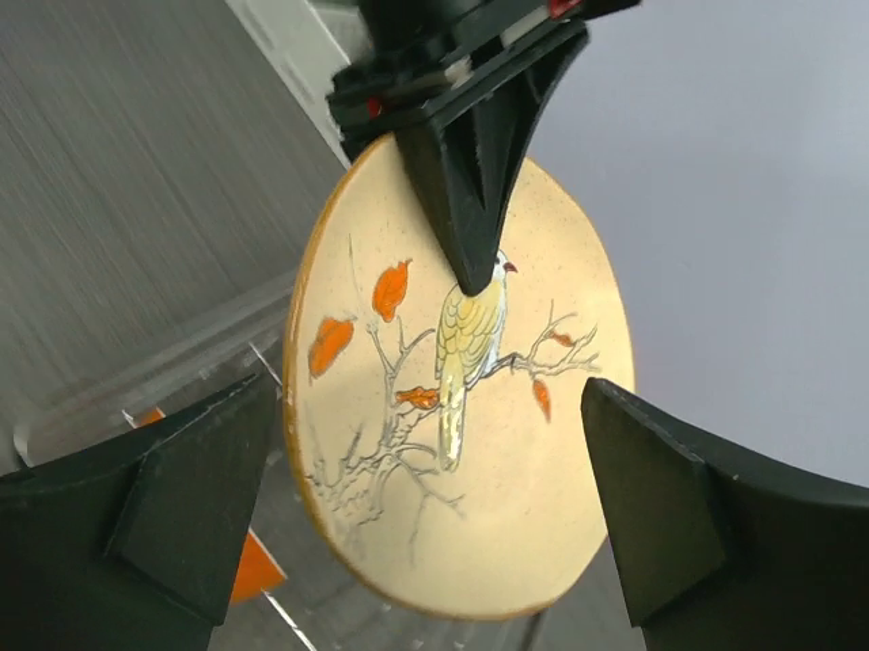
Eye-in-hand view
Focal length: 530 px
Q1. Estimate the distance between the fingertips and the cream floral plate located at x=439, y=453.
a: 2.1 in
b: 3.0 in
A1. b

